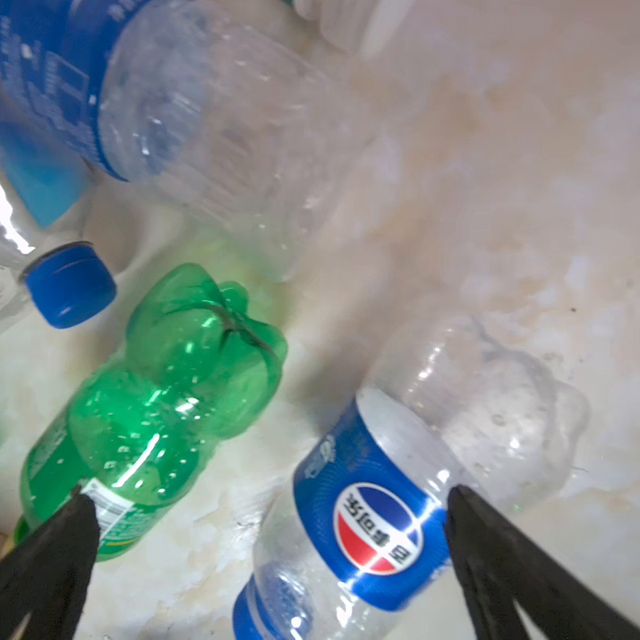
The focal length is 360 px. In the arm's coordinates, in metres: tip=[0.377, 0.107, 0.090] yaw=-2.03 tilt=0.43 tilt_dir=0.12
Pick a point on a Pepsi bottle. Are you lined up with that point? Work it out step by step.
Pepsi bottle: pixel (377, 527)
Going straight down, the gripper lands at: (306, 399)
Error right in the image ≈ 0.030 m
Error up in the image ≈ -0.015 m
Image right, in the arm's axes = (cos(yaw), sin(yaw)) = (cos(-2.03), sin(-2.03)) = (-0.443, -0.896)
Image up, in the arm's axes = (-sin(yaw), cos(yaw)) = (0.896, -0.443)
Move = error right * image right + error up * image up = 0.030 * (-0.443, -0.896) + (-0.015) * (0.896, -0.443) = (-0.027, -0.020) m
Target = tip + move = (0.377, 0.107) + (-0.027, -0.020) = (0.350, 0.087) m
Distance to move = sqrt((-0.027)^2 + (-0.020)^2) = 0.034 m
Lined up (within 0.02 m)? 0.034 >= 0.02, so no
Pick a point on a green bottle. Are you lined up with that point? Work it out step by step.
Green bottle: pixel (161, 388)
Going straight down, the gripper lands at: (306, 399)
Error right in the image ≈ -0.041 m
Error up in the image ≈ 0.022 m
Image right, in the arm's axes = (cos(yaw), sin(yaw)) = (cos(-2.03), sin(-2.03)) = (-0.443, -0.896)
Image up, in the arm's axes = (-sin(yaw), cos(yaw)) = (0.896, -0.443)
Move = error right * image right + error up * image up = -0.041 * (-0.443, -0.896) + 0.022 * (0.896, -0.443) = (0.038, 0.027) m
Target = tip + move = (0.377, 0.107) + (0.038, 0.027) = (0.415, 0.134) m
Distance to move = sqrt(0.038^2 + 0.027^2) = 0.047 m
Lined up (within 0.02 m)? 0.047 >= 0.02, so no
